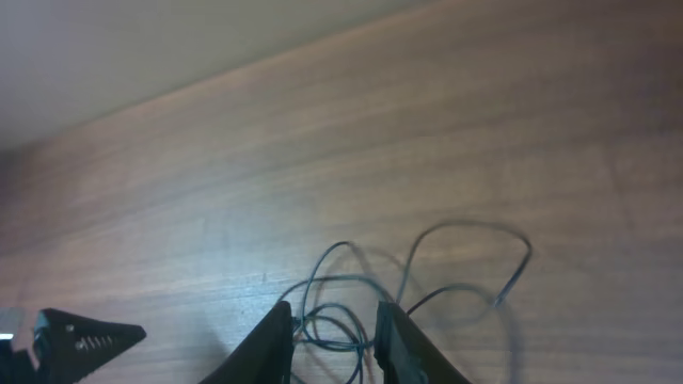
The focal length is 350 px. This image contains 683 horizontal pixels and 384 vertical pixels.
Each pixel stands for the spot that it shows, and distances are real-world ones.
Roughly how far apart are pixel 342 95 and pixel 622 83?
321 millimetres

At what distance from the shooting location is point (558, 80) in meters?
0.38

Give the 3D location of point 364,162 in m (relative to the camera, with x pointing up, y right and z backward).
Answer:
(0.036, 0.033, -0.432)

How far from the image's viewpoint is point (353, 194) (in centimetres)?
41.8

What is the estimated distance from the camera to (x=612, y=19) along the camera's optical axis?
39.0 centimetres

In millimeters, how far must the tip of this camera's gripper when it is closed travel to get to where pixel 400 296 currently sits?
273

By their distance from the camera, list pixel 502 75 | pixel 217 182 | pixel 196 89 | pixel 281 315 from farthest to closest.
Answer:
pixel 196 89 > pixel 217 182 > pixel 502 75 > pixel 281 315

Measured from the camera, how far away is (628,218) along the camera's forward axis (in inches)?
12.08

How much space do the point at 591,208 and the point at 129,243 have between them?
0.59 metres

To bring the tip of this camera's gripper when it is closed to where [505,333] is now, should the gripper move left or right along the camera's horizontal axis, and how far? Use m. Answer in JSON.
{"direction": "right", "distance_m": 0.149}

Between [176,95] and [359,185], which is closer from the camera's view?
[359,185]

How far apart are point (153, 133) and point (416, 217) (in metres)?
0.50

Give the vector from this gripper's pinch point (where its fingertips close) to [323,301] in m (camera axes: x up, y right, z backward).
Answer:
(-0.085, -0.015, -0.282)

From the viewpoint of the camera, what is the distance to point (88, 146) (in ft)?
2.23

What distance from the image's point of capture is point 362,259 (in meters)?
0.38

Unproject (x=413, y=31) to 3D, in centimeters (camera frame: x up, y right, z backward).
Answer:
(22.8, 10.8, -49.2)

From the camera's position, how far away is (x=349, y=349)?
0.35 m

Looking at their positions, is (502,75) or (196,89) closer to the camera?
(502,75)

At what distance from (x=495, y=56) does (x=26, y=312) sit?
2.587 ft

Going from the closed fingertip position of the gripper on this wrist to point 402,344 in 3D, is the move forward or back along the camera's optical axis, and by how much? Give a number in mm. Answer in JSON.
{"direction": "back", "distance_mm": 27}

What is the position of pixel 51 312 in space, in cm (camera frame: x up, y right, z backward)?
(-9.6, -22.7, -27.2)

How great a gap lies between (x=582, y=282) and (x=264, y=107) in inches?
18.09

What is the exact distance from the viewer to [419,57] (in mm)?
468

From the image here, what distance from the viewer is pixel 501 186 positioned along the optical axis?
1.178ft

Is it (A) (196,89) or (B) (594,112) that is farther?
(A) (196,89)

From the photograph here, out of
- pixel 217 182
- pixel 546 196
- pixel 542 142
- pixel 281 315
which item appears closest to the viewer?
pixel 281 315

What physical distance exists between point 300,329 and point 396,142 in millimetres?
244
